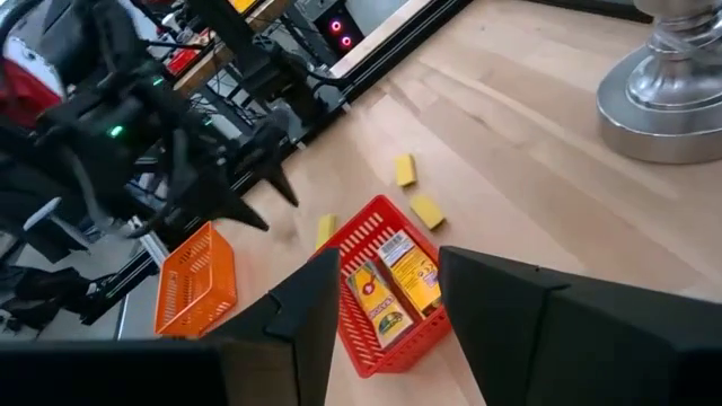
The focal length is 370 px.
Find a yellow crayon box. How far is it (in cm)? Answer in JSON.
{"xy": [387, 315], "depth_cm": 34.5}
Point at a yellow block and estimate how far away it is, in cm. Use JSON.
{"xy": [424, 208], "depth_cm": 41.9}
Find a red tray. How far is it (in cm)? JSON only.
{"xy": [379, 220], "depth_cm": 39.9}
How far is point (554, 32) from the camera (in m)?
0.471
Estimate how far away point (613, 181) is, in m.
0.320
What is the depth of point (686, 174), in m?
0.290
